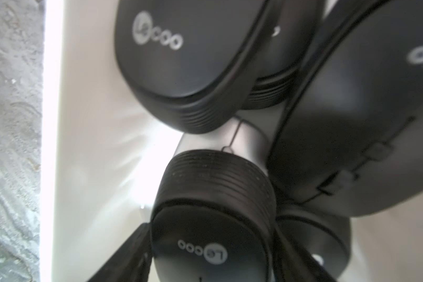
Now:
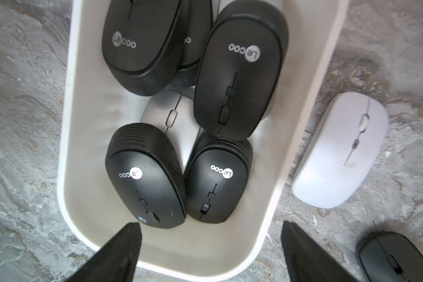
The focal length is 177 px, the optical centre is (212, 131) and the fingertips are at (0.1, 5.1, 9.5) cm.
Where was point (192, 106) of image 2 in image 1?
[266, 148]
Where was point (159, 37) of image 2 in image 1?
[235, 30]
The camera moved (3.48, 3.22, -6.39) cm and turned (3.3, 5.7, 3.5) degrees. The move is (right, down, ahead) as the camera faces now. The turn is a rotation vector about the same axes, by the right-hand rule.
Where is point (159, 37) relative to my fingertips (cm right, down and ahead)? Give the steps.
Same point in image 1: (235, 30)
Lens distortion: small
Corrected for the turn = (235, 30) rotated by (-3.3, -5.7, -3.5) degrees = (211, 43)
Shift in x = 211 - 159 = 52 px
Pixels from centre = 211 - 212 = -1 px
Depth = (focal length * move right - pixels from centre * move ahead) / shift = (177 * 3.48 - (-1) * (-6.39)) / 52 = (615.96 - 6.39) / 52 = 609.57 / 52 = 11.7 cm
Right of the camera ~ -3.5 cm
Down from the camera ~ -5.8 cm
From the fingertips = (right, down, depth) - fingertips = (-3.5, -5.8, 11.7) - (0.1, 5.1, 9.5) = (-3.6, -10.9, 2.2) cm
Between the fingers? no
